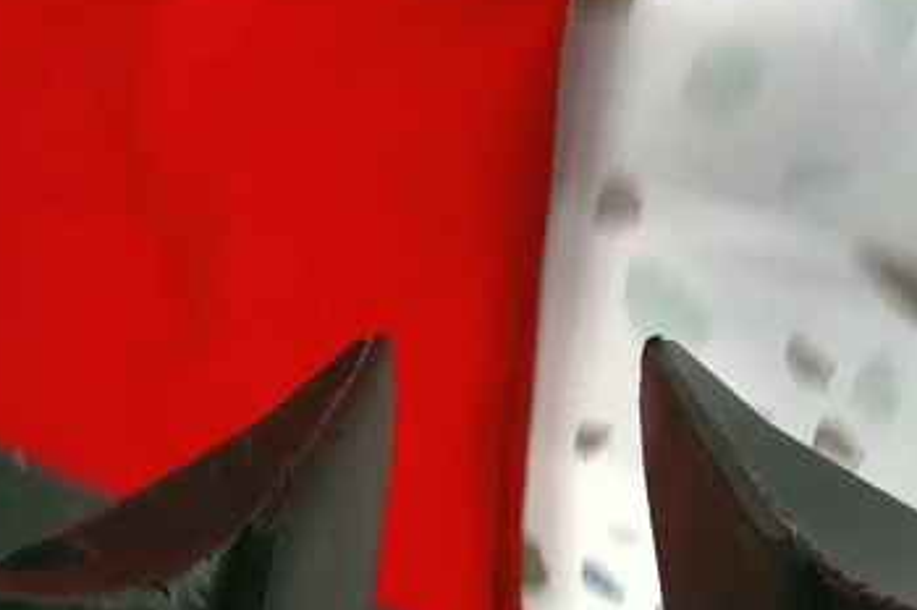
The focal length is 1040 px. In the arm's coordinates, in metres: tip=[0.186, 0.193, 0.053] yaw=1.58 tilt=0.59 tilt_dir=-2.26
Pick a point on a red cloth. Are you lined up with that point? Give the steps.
Red cloth: pixel (155, 11)
Spot straight below the gripper: (636, 217)
Error right in the picture ≈ -0.097 m
Error up in the picture ≈ 0.029 m
Picture right, in the arm's axes = (cos(yaw), sin(yaw)) = (cos(1.58), sin(1.58)) = (-0.009, 1.000)
Picture up, in the arm's axes = (-sin(yaw), cos(yaw)) = (-1.000, -0.009)
Move = error right * picture right + error up * picture up = -0.097 * (-0.009, 1.000) + 0.029 * (-1.000, -0.009) = (-0.028, -0.097) m
Goal = tip + move = (0.186, 0.193) + (-0.028, -0.097) = (0.158, 0.096) m
Length of the move = sqrt((-0.028)^2 + (-0.097)^2) = 0.101 m
Lined up (within 0.02 m)? 0.101 >= 0.02, so no
